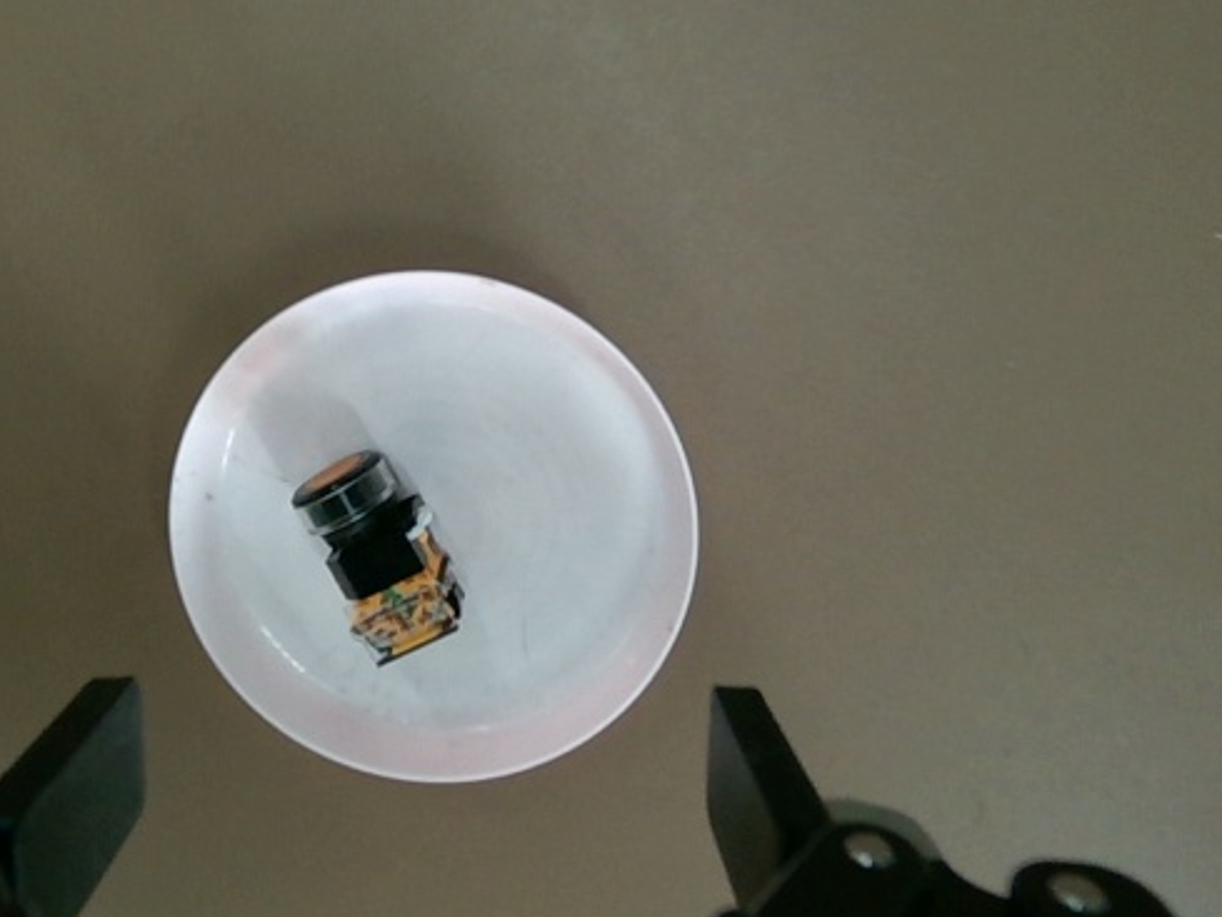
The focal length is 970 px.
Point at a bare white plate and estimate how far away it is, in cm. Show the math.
Pixel: (538, 451)
Opposite edges: (171, 527), (695, 527)
Apparent size = 695 - 171 = 524 px
Physical size ≈ 18.5 cm
Depth = focal length * physical size / apparent size = 970 * 18.5 / 524 = 34.2 cm
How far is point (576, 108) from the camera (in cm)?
33.0
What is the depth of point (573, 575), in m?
0.349
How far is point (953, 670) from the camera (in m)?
0.353
